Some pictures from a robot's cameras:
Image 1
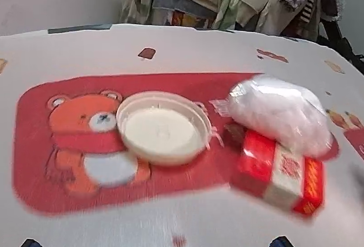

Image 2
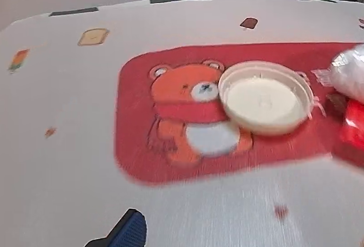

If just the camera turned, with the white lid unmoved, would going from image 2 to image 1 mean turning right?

yes

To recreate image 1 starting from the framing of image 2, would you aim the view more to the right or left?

right

